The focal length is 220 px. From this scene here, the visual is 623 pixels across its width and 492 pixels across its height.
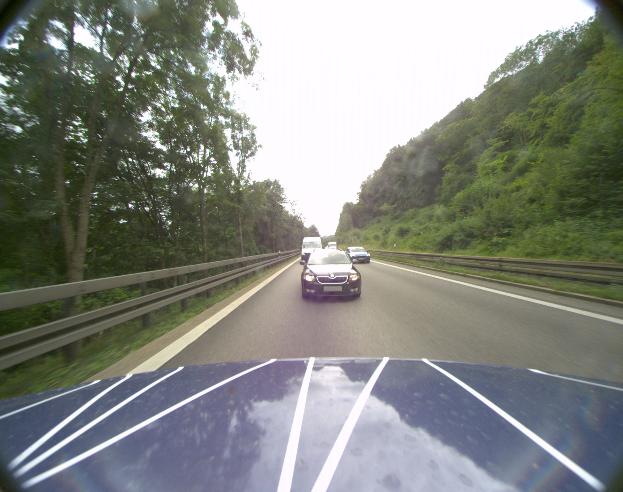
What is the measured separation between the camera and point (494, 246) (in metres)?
13.5

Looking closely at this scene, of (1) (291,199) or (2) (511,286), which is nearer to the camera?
(2) (511,286)

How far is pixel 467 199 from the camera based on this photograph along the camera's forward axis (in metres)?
25.8

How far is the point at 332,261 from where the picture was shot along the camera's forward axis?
938cm

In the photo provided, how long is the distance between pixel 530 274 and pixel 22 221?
16.5m

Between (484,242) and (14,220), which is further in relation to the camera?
(484,242)

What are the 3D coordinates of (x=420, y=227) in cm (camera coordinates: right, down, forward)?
(3049, -589, 6208)

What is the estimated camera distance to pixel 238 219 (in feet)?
70.9

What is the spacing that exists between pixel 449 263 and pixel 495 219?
5.05 meters

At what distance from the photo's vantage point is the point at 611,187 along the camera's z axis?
8471 millimetres

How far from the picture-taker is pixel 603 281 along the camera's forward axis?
5616 millimetres

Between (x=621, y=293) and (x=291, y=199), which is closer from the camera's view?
(x=621, y=293)

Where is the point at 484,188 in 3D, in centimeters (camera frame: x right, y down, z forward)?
(1944, -678, 2481)

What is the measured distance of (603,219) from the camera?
846 centimetres

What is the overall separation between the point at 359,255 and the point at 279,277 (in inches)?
402

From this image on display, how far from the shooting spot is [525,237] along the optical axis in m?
11.2

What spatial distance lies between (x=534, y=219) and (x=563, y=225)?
10.8 ft

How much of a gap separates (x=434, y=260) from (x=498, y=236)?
5.53m

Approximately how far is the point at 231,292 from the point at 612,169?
614 inches

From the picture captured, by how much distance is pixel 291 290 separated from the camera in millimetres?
8533

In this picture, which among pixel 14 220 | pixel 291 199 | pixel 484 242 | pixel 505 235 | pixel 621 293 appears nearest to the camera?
pixel 621 293

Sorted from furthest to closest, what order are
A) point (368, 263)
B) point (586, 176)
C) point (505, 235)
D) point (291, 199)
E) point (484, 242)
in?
point (291, 199) > point (368, 263) > point (484, 242) > point (505, 235) > point (586, 176)

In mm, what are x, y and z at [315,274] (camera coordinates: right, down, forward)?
(92, 875, 7380)
